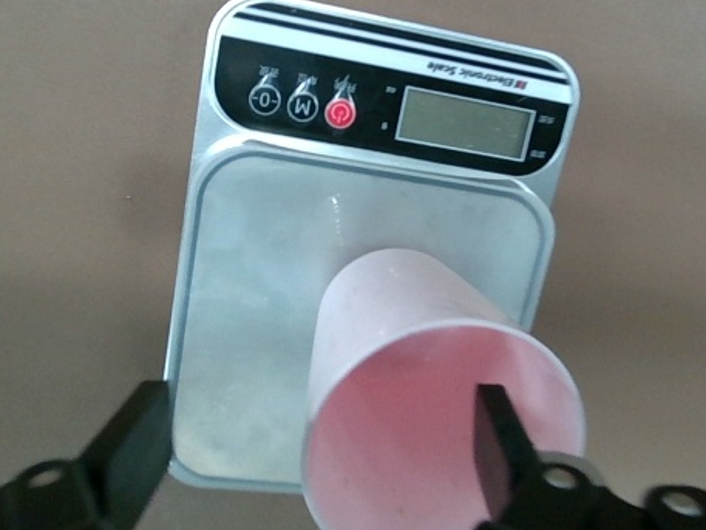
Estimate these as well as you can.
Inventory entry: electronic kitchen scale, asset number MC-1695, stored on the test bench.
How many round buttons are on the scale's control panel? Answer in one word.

Three

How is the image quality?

Slightly soft and grainy

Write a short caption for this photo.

A pink cup sits on an electronic scale, with black gripper fingers at the bottom of the view.

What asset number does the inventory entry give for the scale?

The asset number given for the scale is MC-1695.

how far is the hand from the pink cup at x=425, y=396 at the finger tips
Measure in millimetres. No need to be exact.

72 mm from the fingertips.

